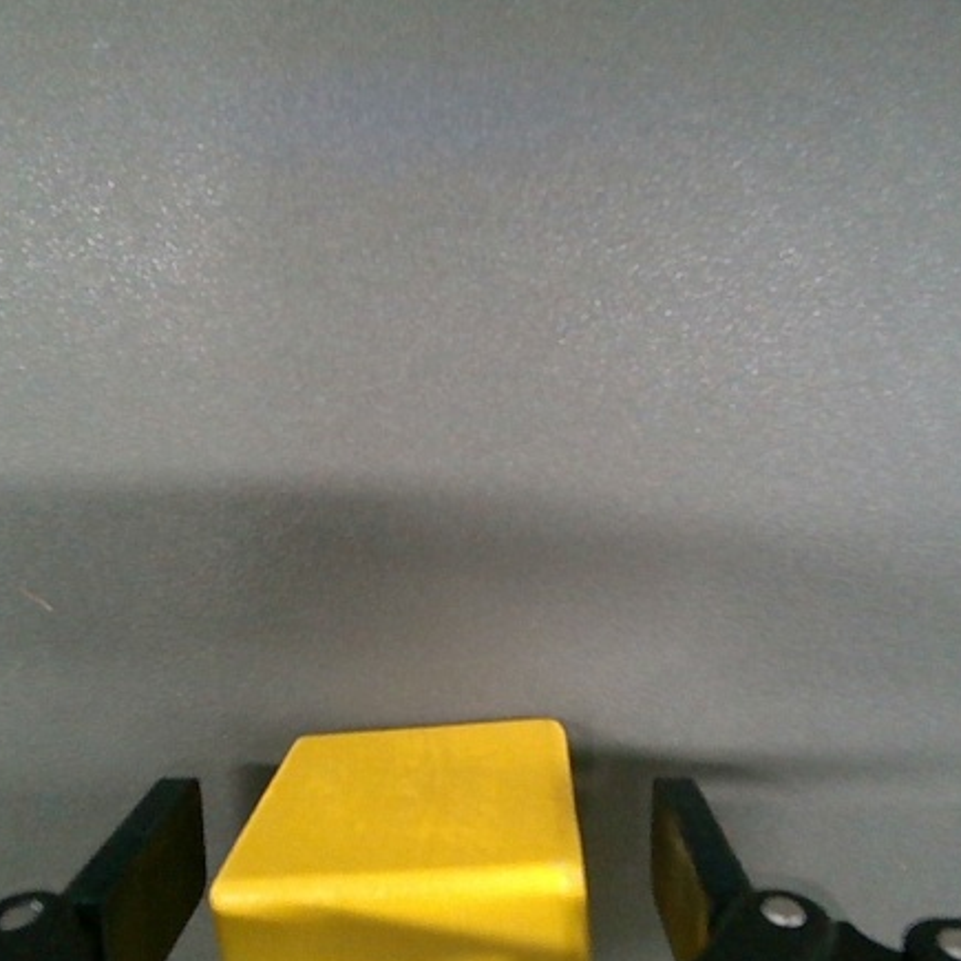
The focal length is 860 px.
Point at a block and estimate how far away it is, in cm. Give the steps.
Pixel: (398, 895)
Edge pixels: (210, 900), (583, 878)
Apparent size = sqrt((583 - 210)**2 + (900 - 878)**2) = 374 px
Actual size ~ 4.6 cm
Depth = focal length * actual size / apparent size = 860 * 4.6 / 374 = 10.6 cm
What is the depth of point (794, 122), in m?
0.14
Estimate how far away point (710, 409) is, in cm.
14.7
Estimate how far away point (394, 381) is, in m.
0.15
